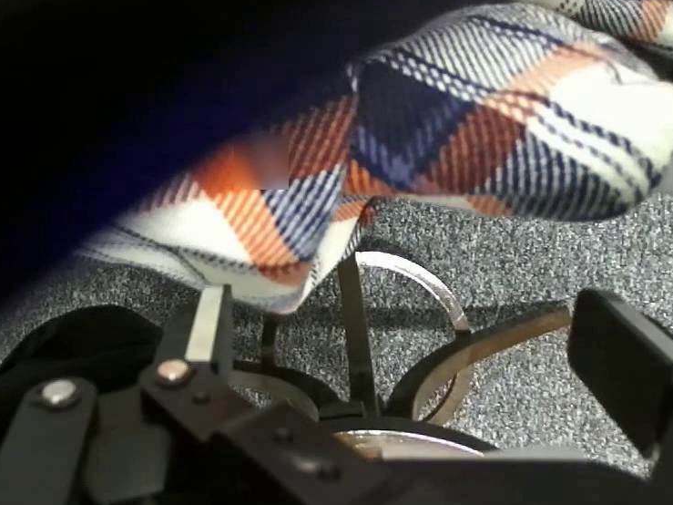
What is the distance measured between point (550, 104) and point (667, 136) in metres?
0.021

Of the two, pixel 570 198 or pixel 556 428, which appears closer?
pixel 570 198

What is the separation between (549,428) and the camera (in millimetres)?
924

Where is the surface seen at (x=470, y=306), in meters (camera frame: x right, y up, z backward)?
(0.184, -0.075, -0.893)

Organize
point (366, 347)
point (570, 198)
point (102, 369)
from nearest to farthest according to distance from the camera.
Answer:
1. point (570, 198)
2. point (102, 369)
3. point (366, 347)

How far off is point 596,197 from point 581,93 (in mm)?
20

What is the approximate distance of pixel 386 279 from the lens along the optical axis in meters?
0.887

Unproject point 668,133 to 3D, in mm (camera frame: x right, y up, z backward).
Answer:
(60, 22, -118)

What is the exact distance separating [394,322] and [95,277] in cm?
44.3

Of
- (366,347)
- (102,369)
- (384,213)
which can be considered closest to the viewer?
(102,369)

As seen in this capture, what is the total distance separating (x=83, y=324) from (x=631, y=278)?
713 mm

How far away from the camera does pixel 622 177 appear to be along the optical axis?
0.120 metres

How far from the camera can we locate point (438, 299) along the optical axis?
820 millimetres

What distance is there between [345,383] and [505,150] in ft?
2.682

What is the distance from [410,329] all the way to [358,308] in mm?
190

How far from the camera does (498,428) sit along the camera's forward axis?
0.926m

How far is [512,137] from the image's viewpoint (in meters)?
0.120

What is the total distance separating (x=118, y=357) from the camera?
1.468 ft

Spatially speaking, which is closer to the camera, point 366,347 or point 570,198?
point 570,198

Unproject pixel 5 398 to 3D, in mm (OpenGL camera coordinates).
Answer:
(-207, -92, -375)

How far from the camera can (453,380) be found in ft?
2.760

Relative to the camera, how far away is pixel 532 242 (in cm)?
87.4

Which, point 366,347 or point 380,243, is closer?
point 366,347
